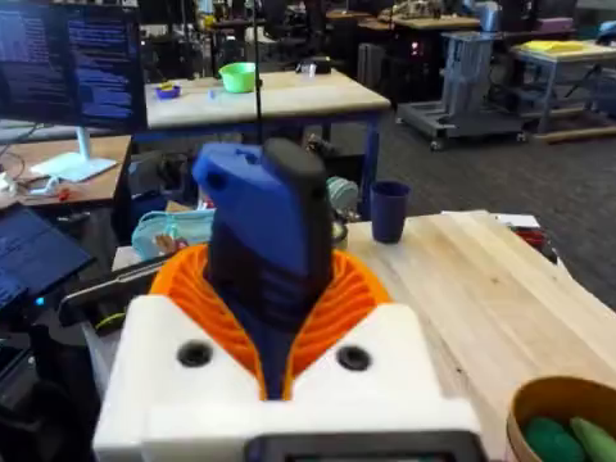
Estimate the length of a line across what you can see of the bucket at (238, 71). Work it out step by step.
Actual size: about 18.2 cm
Opposite edges: (222, 79), (255, 76)
Size in pixels = sqrt((255 - 222)^2 + (79 - 76)^2) = 33 px
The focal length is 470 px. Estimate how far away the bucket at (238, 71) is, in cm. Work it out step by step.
Depth = focal length * actual size / size in pixels = 470 * 18.2 / 33 = 259.2 cm
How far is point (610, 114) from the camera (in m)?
4.382
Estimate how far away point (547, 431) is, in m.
0.462
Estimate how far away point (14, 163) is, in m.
1.725
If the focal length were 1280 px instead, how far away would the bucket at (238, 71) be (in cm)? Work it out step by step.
Depth = focal length * actual size / size in pixels = 1280 * 18.2 / 33 = 705.9 cm
